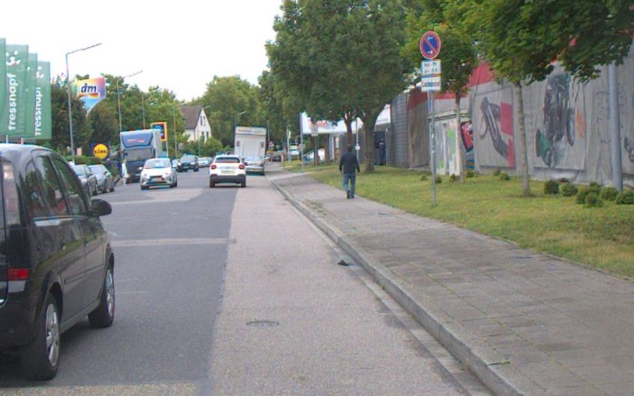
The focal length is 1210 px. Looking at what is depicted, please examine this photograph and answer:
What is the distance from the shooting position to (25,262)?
7691 mm

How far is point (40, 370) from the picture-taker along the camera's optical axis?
784 cm

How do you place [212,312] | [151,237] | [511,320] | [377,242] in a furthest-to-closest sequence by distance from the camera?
[151,237] → [377,242] → [212,312] → [511,320]

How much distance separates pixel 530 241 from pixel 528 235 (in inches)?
26.1

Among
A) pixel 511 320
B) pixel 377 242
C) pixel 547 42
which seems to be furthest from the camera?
pixel 377 242

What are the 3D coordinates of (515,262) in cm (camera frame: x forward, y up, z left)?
(1462, -74, -237)

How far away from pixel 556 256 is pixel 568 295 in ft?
13.0

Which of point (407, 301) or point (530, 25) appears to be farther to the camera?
point (530, 25)

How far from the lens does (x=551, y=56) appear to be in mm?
18058

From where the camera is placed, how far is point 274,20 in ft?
206

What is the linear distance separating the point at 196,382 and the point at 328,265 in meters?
9.32

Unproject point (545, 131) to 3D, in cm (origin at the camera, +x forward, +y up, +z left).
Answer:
(3689, 191, -687)

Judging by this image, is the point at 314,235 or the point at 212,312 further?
the point at 314,235

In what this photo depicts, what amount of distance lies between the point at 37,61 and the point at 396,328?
50.1 metres

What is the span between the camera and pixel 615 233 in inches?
662

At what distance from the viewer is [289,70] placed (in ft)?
194

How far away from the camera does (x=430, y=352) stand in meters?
9.82

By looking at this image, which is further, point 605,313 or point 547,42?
point 547,42

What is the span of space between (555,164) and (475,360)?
2741 centimetres

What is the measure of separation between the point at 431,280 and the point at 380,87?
47.5 meters

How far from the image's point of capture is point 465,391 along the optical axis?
8151mm

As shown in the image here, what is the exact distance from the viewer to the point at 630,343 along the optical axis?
28.4 feet

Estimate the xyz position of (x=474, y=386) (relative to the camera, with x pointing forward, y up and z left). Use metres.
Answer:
(8.32, -1.22, -1.06)
